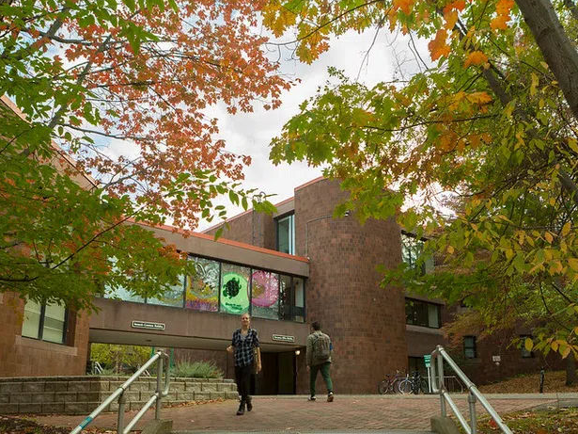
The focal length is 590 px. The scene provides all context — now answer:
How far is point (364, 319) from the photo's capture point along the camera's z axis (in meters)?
28.2

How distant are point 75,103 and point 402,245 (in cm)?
2735

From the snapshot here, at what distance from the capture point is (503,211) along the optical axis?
295 inches

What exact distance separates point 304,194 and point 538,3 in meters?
27.4

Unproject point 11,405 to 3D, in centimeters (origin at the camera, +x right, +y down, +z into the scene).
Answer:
(-573, 389, 1252)

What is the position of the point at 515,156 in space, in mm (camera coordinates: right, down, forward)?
(2492, -661, 6440)

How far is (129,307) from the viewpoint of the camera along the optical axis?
22943 mm

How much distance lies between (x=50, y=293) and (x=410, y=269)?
477cm

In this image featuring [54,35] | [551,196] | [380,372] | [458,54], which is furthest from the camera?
[380,372]

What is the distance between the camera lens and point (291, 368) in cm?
3040

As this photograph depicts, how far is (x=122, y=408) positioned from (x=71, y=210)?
207 centimetres

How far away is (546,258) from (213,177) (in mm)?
3530

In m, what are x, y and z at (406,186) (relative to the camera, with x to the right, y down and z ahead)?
(1.39, -0.36, 6.99)

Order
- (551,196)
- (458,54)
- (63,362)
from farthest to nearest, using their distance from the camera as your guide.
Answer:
(63,362) → (458,54) → (551,196)

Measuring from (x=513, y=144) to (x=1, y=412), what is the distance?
1169cm

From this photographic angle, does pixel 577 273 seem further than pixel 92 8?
No

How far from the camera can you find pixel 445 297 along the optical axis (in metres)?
8.54

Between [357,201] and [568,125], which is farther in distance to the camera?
[357,201]

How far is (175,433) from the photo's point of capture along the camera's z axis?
7235 mm

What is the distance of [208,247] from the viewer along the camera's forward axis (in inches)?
1017

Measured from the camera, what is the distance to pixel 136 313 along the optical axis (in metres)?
23.2

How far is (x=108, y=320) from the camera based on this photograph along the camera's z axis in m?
22.4

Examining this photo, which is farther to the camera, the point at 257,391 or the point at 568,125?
the point at 257,391
